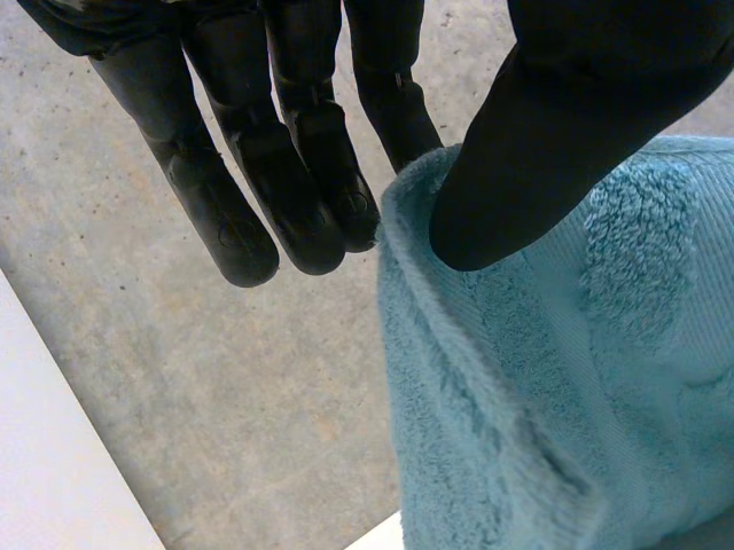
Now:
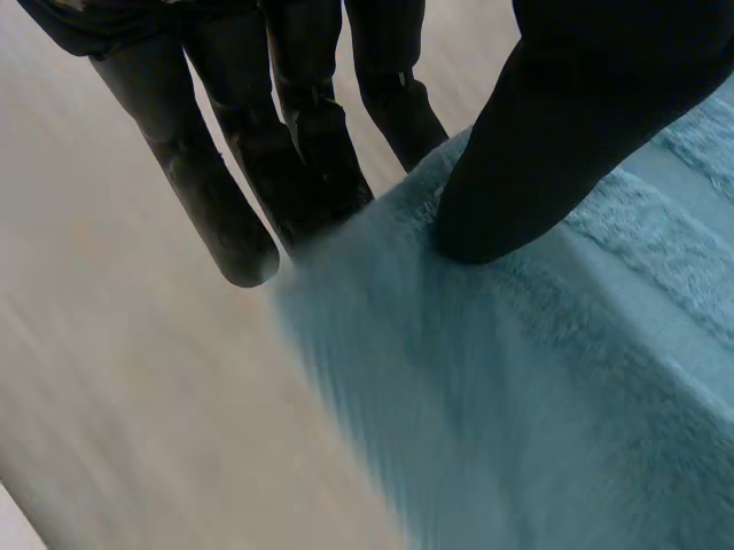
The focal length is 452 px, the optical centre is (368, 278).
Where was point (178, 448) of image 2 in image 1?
[208, 381]
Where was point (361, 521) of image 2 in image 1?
[354, 462]
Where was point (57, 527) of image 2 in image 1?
[106, 431]
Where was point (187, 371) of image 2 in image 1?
[222, 318]
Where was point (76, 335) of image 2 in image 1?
[133, 276]
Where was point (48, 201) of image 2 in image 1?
[120, 160]
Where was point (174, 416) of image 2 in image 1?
[208, 354]
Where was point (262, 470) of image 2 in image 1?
[275, 408]
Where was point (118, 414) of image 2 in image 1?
[162, 346]
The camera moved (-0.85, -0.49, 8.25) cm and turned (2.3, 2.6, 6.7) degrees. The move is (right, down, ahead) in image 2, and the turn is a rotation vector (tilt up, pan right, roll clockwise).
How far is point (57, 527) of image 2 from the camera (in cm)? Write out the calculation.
Same point in image 1: (106, 431)
Lens distortion: small
With the camera's turn undone = (106, 431) rotated by (-2.3, -2.6, -6.7) degrees = (95, 488)
Parallax in y = 488 - 527 = -39 px
Pixels from centre = 488 - 278 = 210 px
Depth = (focal length * move down - pixels from centre * move ahead) / parallax = (452 * (-0.49) - 210 * 8.25) / (-39) = (-221.48 - 1732.5) / (-39) = -1953.98 / (-39) = 50.1 cm
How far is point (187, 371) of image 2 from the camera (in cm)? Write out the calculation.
Same point in image 1: (222, 318)
Lens distortion: small
With the camera's turn undone = (222, 318) rotated by (-2.3, -2.6, -6.7) degrees = (205, 355)
Parallax in x = 205 - 187 = 18 px
Pixels from centre = 205 - 368 = -163 px
Depth = (focal length * move right - pixels from centre * move ahead) / parallax = (452 * (-0.85) - (-163) * 8.25) / 18 = (-384.2 - (-1344.75)) / 18 = 960.55 / 18 = 53.4 cm
